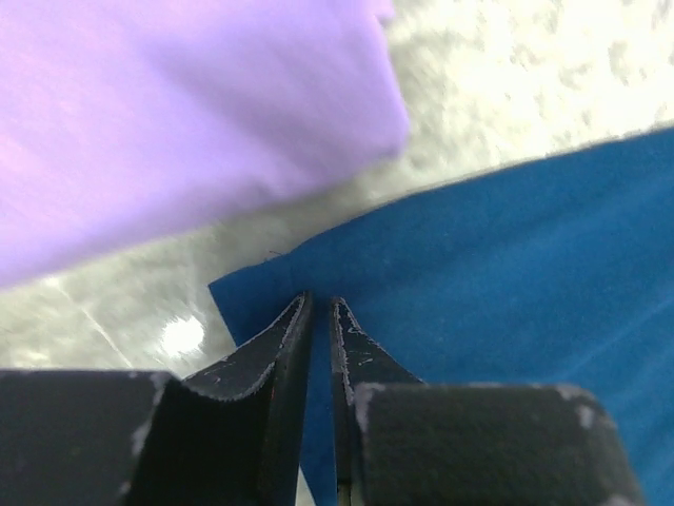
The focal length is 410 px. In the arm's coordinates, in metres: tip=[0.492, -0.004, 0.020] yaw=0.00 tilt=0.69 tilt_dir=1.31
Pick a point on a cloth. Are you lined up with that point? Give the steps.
Cloth: at (506, 253)
Where the gripper would land if lowered vertically: (315, 297)
Gap right in the picture ≈ 0.077 m
Gap up in the picture ≈ 0.015 m
Picture right, in the arm's axes = (cos(yaw), sin(yaw)) = (cos(0.00), sin(0.00)) = (1.000, 0.000)
Picture up, in the arm's axes = (-sin(yaw), cos(yaw)) = (0.000, 1.000)
Move = gap right × picture right + gap up × picture up = 0.077 × (1.000, 0.000) + 0.015 × (0.000, 1.000) = (0.077, 0.015) m
Goal = tip + move = (0.492, -0.004) + (0.077, 0.015) = (0.569, 0.011) m
Length of the move = √(0.077² + 0.015²) = 0.078 m
Lined up (within 0.02 m)? 0.078 ≥ 0.02, so no
